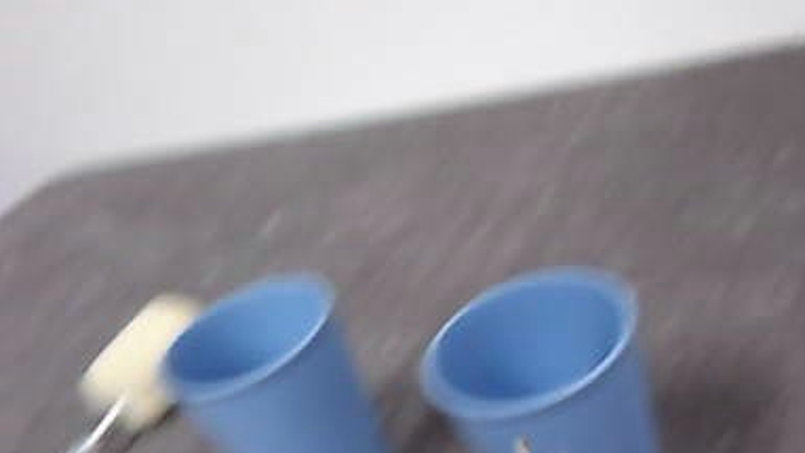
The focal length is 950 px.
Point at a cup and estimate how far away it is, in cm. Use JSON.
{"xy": [262, 378], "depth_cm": 39.6}
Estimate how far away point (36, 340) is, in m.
0.745
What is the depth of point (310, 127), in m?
0.946
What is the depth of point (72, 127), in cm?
104.7
